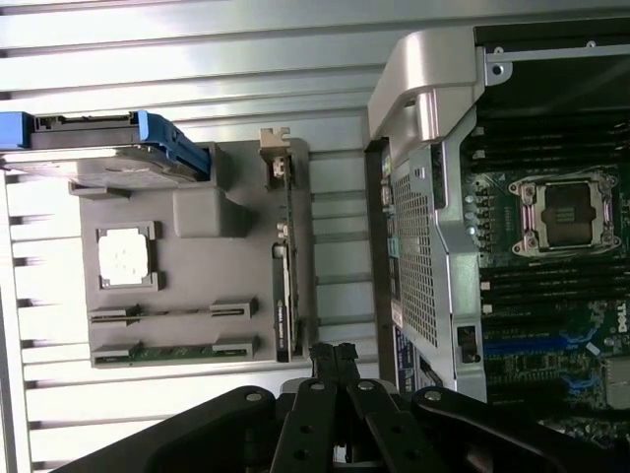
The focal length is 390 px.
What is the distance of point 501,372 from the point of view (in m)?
0.358

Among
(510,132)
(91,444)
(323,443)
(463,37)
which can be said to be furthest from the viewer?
(91,444)

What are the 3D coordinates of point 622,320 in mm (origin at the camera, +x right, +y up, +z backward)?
(289, -74, -358)

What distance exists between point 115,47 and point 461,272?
1.227ft

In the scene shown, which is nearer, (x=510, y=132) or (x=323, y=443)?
(x=323, y=443)

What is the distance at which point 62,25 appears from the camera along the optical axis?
14.46 inches

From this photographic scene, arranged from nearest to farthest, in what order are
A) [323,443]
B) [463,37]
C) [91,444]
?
[323,443] → [463,37] → [91,444]

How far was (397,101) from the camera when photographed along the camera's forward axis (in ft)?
0.747

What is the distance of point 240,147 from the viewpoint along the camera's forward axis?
35.9 cm

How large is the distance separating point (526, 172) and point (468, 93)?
0.609 ft

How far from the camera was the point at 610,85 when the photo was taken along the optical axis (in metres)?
0.285

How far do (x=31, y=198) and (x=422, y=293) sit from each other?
0.370 m

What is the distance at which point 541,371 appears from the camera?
1.174 ft

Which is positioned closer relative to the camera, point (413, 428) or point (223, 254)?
point (413, 428)

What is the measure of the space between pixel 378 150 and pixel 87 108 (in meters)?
0.281

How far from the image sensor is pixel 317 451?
0.076m

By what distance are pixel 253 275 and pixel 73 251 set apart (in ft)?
0.581

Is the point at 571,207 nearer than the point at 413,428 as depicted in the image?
No

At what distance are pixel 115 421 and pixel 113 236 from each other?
0.597 feet

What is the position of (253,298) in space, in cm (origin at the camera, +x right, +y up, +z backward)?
(-5.6, -5.3, -36.1)

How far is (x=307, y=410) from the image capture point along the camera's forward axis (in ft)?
0.308

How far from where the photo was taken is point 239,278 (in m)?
0.361

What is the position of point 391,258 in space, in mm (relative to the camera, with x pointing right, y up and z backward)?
(69, -15, -346)
